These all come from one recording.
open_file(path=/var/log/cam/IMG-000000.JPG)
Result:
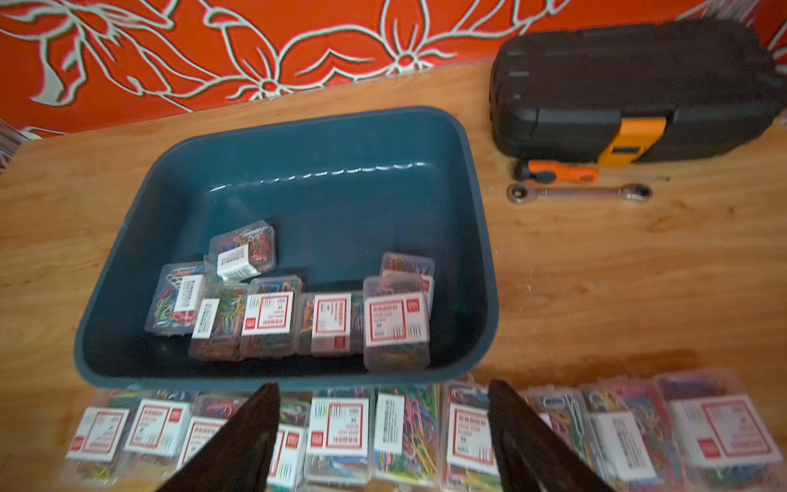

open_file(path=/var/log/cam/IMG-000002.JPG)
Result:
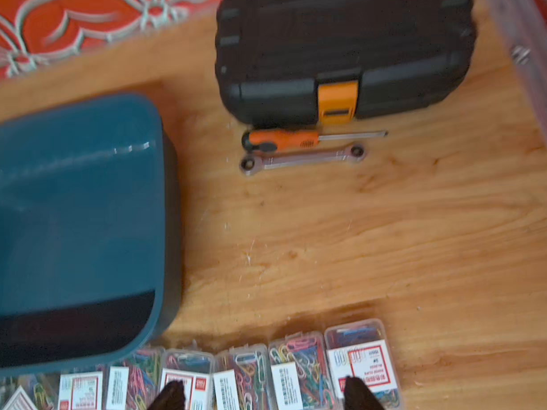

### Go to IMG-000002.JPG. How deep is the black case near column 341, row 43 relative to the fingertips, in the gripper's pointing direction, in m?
0.261 m.

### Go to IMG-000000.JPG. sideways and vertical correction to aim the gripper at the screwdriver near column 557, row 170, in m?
Right 0.183 m / up 0.019 m.

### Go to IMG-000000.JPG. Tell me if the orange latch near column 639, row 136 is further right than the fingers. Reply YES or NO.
YES.

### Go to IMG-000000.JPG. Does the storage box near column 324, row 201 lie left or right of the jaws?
Left.

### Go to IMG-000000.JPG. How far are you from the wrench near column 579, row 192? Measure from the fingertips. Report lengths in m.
0.311 m.

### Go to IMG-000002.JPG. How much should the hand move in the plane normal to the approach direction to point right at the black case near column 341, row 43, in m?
Right 0.069 m / up 0.106 m.

